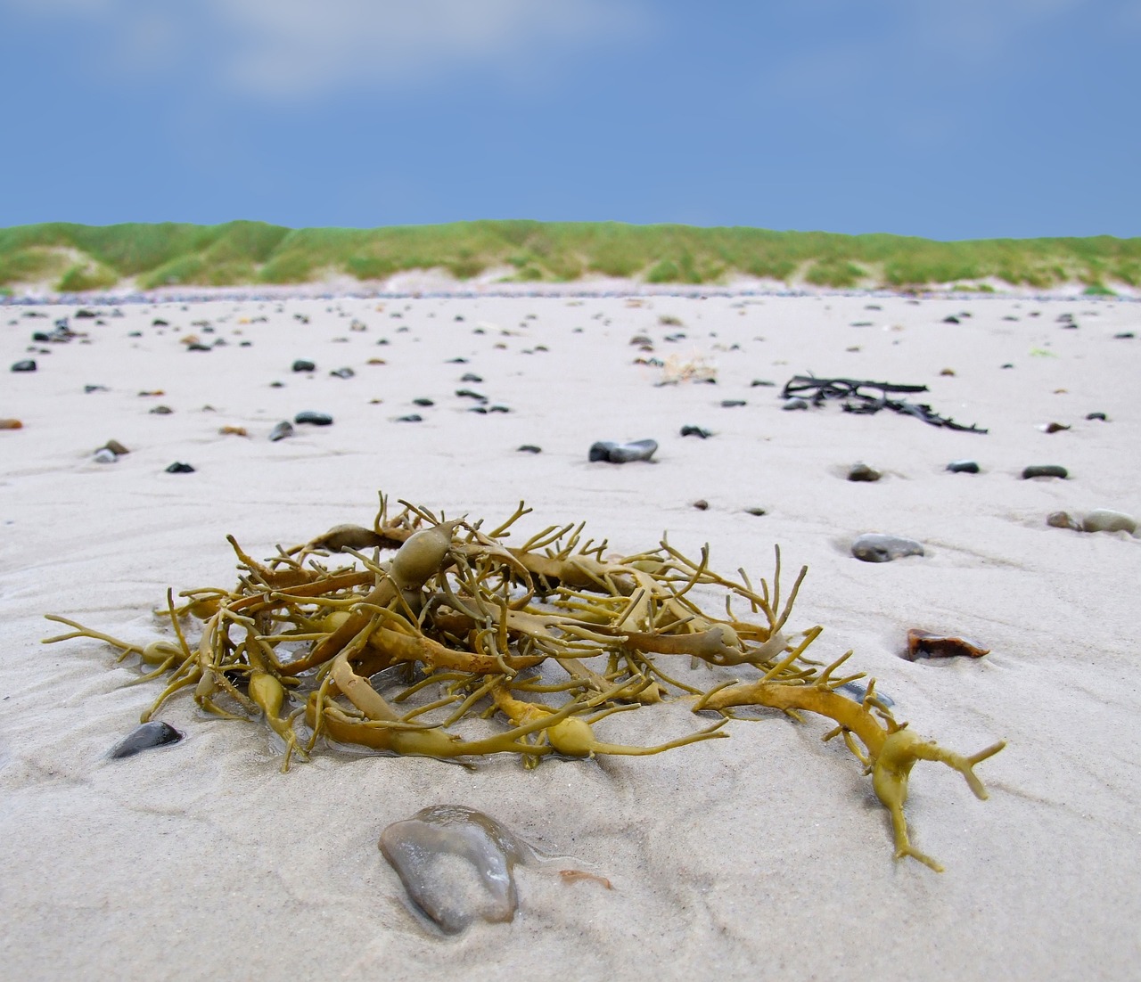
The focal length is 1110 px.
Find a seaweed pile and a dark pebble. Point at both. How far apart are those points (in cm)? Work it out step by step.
Seaweed pile: at (504, 646), depth ~ 38.3 cm
Dark pebble: at (145, 740), depth ~ 38.4 cm
Offset across the image ~ 12.9 cm
Depth offset = 38.4 - 38.3 = 0.1 cm
Distance = sqrt(offset across the image**2 + depth offset**2) = sqrt(12.9**2 + 0.1**2) = 12.9 cm
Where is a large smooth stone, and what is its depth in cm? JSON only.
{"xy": [448, 877], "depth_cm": 31.5}
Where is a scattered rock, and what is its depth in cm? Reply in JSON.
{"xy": [941, 646], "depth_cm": 45.0}
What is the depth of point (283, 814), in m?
0.344
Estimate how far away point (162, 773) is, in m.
0.367
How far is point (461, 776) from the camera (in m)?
0.359
